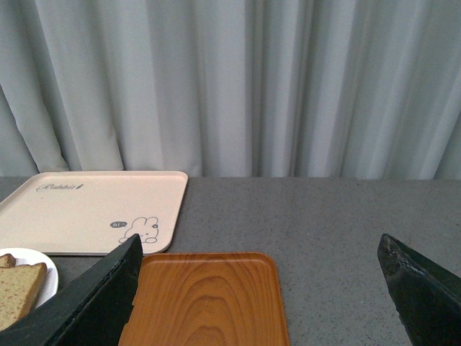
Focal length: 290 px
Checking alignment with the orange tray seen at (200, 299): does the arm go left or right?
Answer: Left.
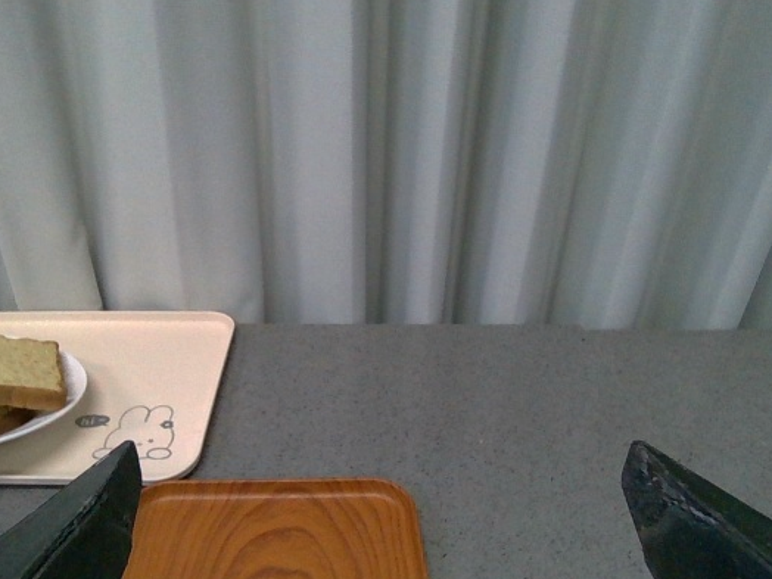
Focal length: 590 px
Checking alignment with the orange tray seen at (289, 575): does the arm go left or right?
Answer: Left.
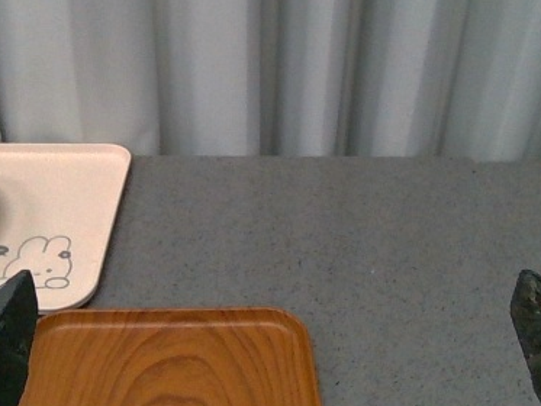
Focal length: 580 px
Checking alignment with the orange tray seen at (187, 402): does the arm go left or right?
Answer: Left.
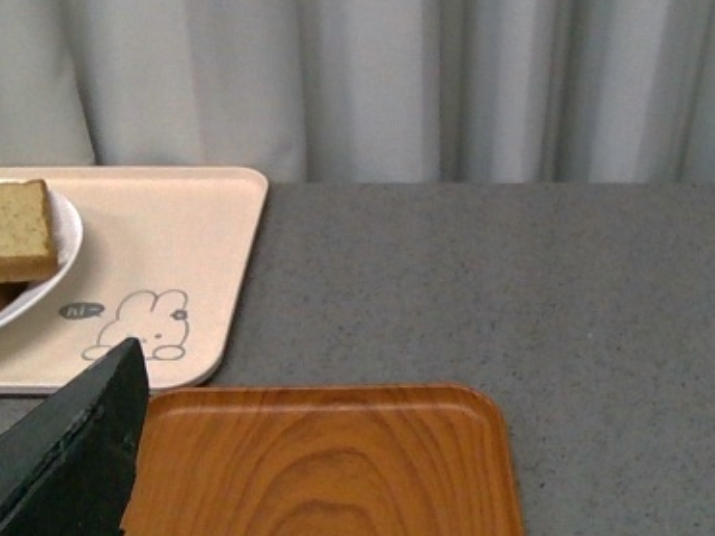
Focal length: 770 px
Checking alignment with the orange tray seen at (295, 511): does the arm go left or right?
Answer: Left.
